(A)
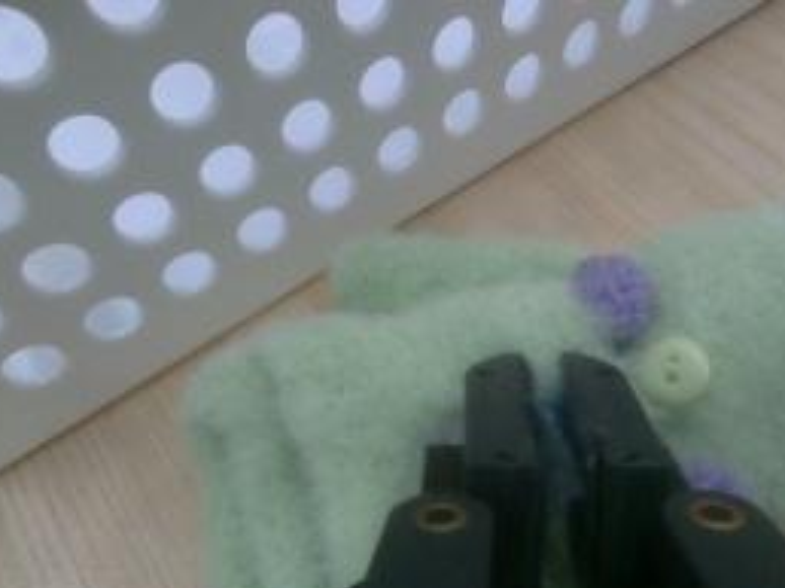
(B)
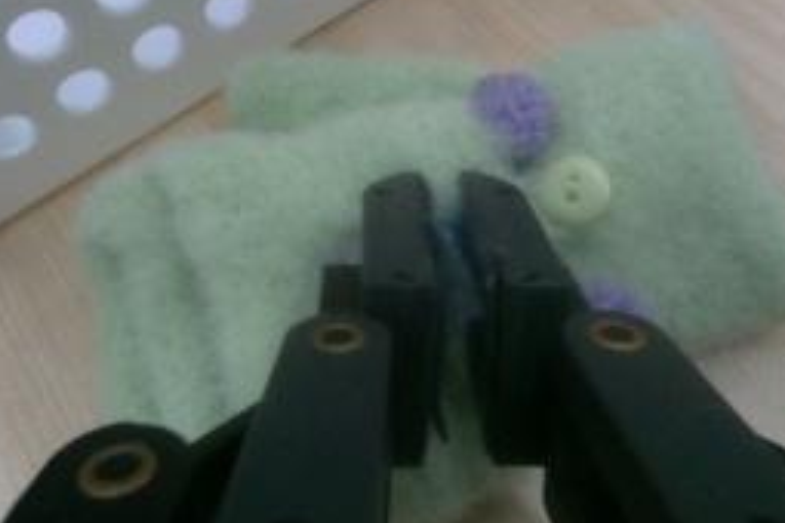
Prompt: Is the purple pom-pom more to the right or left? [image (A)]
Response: right

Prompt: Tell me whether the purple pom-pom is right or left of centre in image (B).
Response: right

